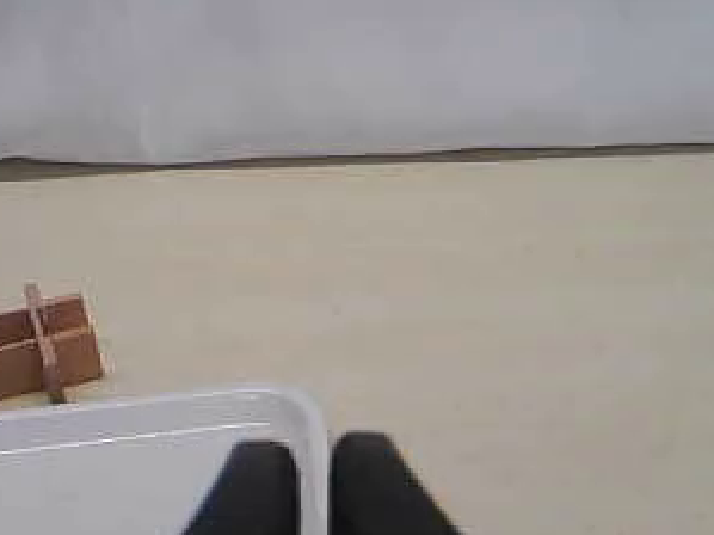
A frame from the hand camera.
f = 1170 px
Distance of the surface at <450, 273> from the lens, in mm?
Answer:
581 mm.
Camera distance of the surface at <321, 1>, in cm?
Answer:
65.4 cm.
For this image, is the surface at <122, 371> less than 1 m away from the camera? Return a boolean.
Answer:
True
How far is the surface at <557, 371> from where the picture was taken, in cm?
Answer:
50.1 cm.
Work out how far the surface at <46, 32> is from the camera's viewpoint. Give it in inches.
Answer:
26.5 in.
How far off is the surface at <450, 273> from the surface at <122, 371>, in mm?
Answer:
168 mm.
